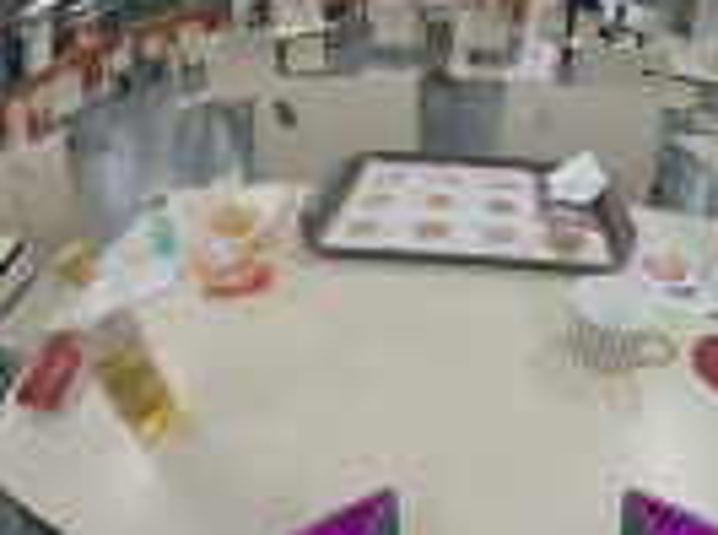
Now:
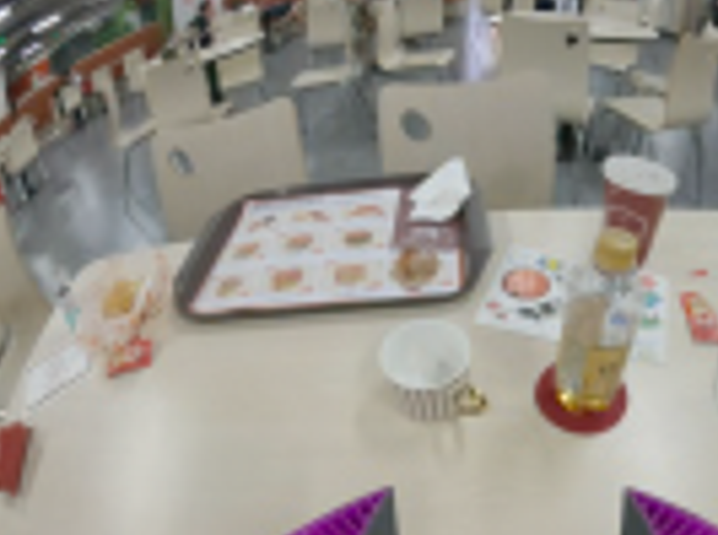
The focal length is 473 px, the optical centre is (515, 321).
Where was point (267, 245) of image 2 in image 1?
[402, 198]
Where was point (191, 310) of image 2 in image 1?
[320, 244]
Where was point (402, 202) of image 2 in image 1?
[536, 183]
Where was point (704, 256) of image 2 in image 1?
out of view
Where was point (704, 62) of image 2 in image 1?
out of view
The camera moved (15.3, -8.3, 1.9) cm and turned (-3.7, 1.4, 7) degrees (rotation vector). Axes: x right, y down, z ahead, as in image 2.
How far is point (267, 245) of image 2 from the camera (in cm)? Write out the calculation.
Same point in image 1: (402, 198)
Lens distortion: too large to triangulate
Estimated depth ≈ 59.6 cm
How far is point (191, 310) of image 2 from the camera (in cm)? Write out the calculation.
Same point in image 1: (320, 244)
Lens distortion: too large to triangulate
Estimated depth ≈ 49.4 cm
